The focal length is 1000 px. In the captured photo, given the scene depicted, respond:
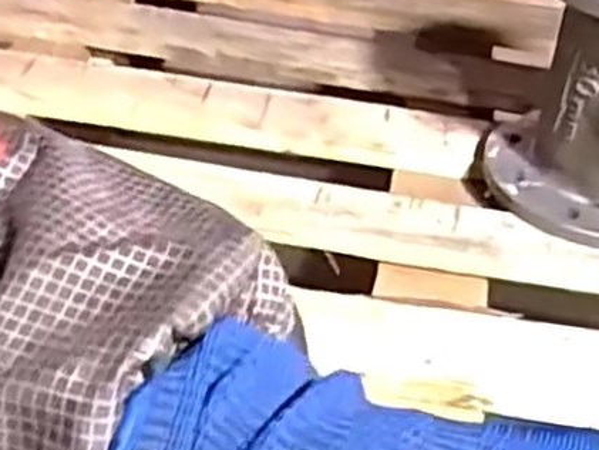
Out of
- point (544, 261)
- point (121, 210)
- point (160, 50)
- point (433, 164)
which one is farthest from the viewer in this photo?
point (160, 50)

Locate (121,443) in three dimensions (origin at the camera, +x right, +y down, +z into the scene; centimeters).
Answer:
(-3.8, 4.7, 22.0)

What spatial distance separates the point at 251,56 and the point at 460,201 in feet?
1.016

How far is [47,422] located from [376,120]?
75.7 cm

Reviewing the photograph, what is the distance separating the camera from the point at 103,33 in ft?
3.417

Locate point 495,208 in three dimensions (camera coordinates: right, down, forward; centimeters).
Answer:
(16.9, -1.4, 85.2)

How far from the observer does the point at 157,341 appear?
0.701 feet

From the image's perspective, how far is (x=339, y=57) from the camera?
1.053m

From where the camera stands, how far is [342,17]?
1149 mm

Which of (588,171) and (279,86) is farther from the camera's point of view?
(279,86)

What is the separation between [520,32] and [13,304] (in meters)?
0.993

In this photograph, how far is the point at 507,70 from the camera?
108.5 cm

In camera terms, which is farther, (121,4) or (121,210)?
(121,4)

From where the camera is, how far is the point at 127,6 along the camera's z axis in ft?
3.540

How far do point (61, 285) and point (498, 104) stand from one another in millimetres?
849

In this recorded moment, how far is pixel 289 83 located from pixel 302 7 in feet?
0.490

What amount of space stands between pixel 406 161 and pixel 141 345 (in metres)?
0.737

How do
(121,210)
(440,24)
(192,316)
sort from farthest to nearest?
(440,24) → (121,210) → (192,316)

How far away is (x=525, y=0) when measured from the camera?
122.7 centimetres

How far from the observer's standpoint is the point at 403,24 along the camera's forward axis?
1173 millimetres

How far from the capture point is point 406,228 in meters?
0.840

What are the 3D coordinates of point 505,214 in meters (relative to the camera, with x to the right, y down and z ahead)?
(0.176, -0.009, 0.844)

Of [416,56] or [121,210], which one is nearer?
[121,210]
